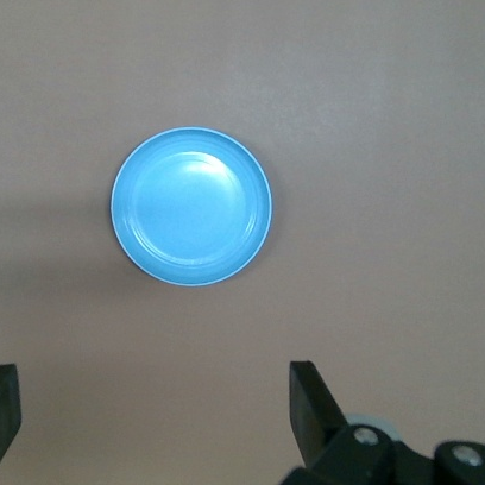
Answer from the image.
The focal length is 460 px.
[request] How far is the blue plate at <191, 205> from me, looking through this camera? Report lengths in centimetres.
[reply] 58.5
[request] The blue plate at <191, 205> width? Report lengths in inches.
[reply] 7.7
